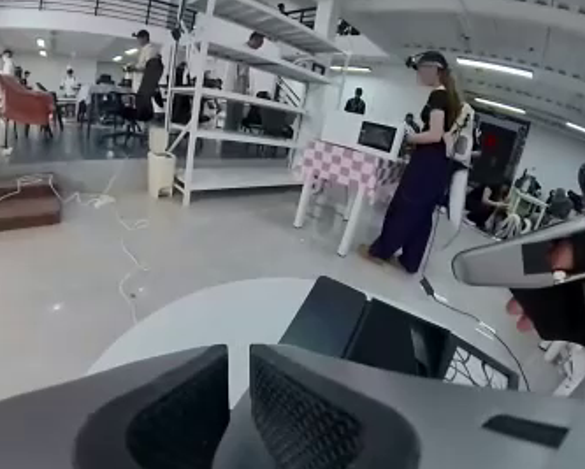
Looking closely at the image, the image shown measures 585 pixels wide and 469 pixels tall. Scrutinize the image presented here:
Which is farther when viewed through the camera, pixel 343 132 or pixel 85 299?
pixel 343 132

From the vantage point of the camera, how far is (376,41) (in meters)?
4.097

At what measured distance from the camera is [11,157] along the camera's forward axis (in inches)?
60.01

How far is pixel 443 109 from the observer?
1.584 metres

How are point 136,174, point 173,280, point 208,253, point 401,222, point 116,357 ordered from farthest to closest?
point 136,174
point 401,222
point 208,253
point 173,280
point 116,357

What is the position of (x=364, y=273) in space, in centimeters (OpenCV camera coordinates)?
(51.0, 27.2, 188.0)

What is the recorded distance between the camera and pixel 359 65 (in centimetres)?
525.5

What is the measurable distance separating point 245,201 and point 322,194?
1195 millimetres

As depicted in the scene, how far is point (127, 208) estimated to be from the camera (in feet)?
6.020

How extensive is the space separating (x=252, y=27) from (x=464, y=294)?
3211mm

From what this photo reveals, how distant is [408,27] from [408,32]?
0.243m

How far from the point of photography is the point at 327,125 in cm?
190.9

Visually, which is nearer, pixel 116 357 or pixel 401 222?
pixel 116 357

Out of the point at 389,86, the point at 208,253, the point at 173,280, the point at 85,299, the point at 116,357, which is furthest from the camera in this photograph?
the point at 389,86

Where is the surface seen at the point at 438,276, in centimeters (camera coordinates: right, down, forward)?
(121.6, 35.1, 213.5)

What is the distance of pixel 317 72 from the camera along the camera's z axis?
114.63 inches

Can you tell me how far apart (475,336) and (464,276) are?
5.745 feet

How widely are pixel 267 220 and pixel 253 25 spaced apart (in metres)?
2.073

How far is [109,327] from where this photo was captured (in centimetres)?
88.6

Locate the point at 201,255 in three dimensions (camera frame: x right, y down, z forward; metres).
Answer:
(-0.557, 0.134, 1.556)

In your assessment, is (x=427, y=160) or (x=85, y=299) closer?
(x=85, y=299)

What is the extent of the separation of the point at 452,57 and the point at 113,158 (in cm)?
582.1

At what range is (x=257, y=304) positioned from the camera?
33.7 cm
